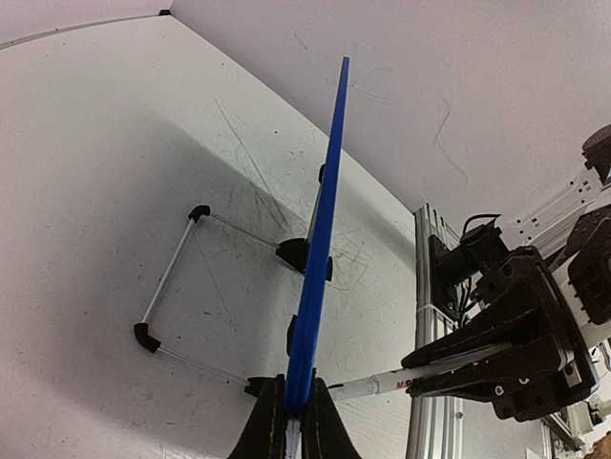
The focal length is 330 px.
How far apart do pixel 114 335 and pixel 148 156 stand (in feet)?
0.662

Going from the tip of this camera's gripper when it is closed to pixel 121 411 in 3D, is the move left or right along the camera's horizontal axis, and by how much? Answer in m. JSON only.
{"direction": "left", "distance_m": 0.125}

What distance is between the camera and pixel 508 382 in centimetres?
14.0

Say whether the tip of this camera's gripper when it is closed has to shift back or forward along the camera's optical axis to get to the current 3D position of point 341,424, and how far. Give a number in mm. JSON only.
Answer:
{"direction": "back", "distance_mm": 27}

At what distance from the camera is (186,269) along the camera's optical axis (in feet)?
0.937

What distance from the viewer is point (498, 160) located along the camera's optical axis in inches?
23.40

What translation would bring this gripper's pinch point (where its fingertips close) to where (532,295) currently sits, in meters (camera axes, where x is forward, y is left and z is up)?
(0.046, -0.125, 0.014)

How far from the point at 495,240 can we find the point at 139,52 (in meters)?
0.656

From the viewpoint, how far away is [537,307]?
13.6 cm

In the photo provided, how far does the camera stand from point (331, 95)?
0.629 meters

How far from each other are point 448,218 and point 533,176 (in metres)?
0.228

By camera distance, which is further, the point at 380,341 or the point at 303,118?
the point at 303,118

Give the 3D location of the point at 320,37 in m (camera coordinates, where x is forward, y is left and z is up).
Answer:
(0.567, -0.045, 0.364)

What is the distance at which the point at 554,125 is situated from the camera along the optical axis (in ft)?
1.674

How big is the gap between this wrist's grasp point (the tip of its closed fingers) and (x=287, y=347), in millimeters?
216

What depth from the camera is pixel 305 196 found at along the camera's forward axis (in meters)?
0.469

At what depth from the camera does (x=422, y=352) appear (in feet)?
0.472

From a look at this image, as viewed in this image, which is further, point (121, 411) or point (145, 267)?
point (145, 267)

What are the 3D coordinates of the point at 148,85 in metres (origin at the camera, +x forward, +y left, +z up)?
(0.401, 0.212, 0.196)

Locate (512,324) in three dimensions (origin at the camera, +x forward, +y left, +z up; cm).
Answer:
(13.9, -11.2, -5.3)

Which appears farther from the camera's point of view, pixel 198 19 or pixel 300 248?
pixel 198 19

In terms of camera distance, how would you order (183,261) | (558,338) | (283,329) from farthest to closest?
(283,329) > (183,261) > (558,338)

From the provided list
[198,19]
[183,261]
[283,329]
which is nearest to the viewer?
[183,261]

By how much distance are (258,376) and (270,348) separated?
3.2 centimetres

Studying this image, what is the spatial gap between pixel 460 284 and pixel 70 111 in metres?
0.681

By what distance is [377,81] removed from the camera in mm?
586

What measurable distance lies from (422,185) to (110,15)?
0.734 m
